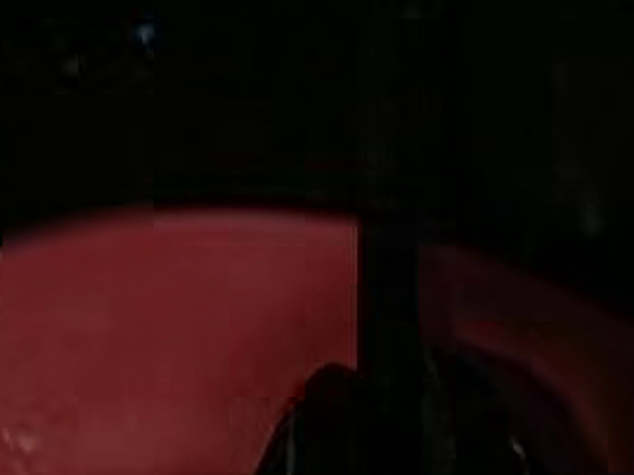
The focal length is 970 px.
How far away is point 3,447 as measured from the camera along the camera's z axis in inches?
5.27

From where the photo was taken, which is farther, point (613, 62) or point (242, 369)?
point (613, 62)

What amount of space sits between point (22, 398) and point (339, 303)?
0.158 ft

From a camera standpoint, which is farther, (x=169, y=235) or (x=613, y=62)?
(x=613, y=62)

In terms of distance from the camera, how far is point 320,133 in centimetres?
17.0

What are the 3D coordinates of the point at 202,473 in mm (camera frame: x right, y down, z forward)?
(-15, 32, 128)

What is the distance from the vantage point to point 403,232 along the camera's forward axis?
0.121 meters

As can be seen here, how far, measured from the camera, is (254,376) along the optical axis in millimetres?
125

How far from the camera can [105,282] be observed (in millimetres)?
132

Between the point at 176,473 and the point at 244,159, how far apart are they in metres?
0.081

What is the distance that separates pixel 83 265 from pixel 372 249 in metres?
0.041

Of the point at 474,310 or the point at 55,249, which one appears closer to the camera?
the point at 474,310

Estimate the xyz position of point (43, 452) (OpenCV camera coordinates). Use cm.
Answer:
(-3.8, 3.0, 13.3)

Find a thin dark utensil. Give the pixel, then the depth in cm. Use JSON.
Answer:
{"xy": [386, 225], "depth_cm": 12.1}

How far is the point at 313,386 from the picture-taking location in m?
0.099

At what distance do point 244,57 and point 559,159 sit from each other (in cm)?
7.7

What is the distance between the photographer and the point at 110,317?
5.16 inches

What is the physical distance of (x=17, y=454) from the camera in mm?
133
